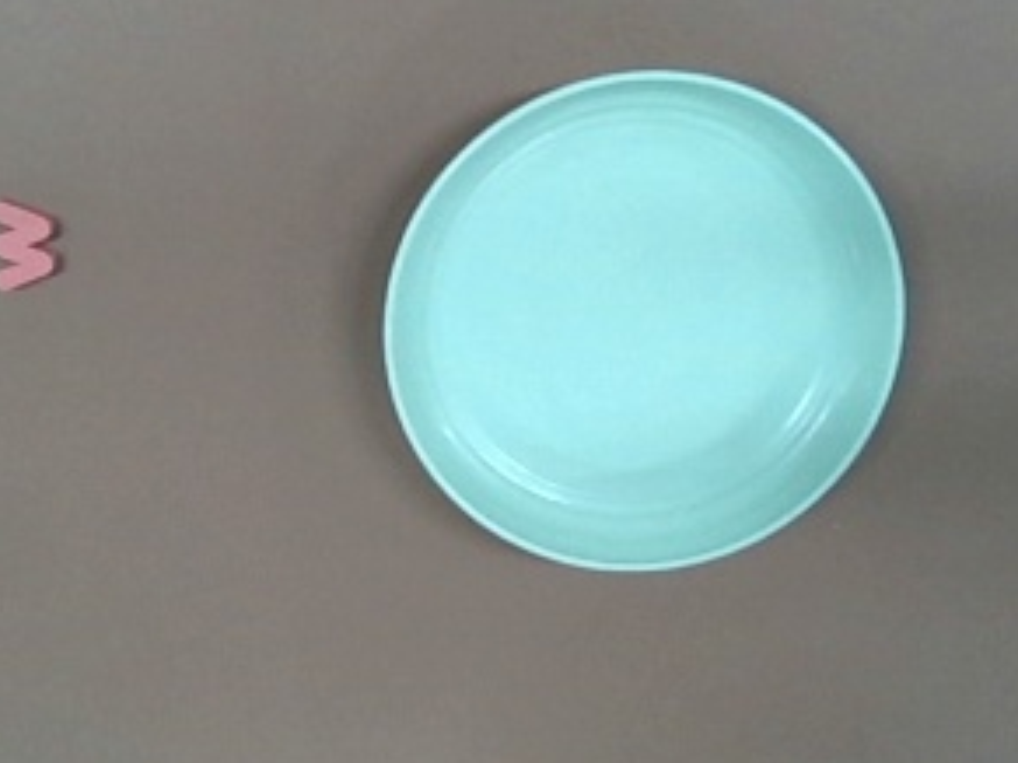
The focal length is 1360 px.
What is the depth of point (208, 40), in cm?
51.1
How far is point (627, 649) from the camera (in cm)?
58.4
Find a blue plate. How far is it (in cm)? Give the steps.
Location: (648, 281)
Endpoints: (386, 320), (904, 320)
Size in the image = 904 − 386 = 518 px
True size ≈ 19.7 cm
Depth = focal length × true size / size in the image = 1360 × 19.7 / 518 = 51.7 cm
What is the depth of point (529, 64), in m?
0.512
